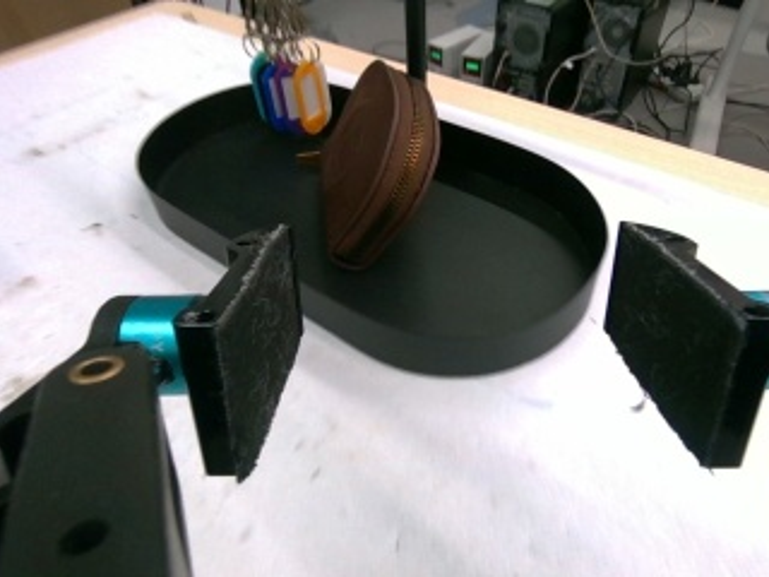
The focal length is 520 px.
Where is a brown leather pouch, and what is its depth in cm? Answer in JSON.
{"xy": [380, 152], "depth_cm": 24.3}
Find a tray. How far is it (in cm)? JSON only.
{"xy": [472, 296], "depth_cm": 26.8}
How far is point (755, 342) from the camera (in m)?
0.073
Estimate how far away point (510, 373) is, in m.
0.236
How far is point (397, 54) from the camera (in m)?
1.974
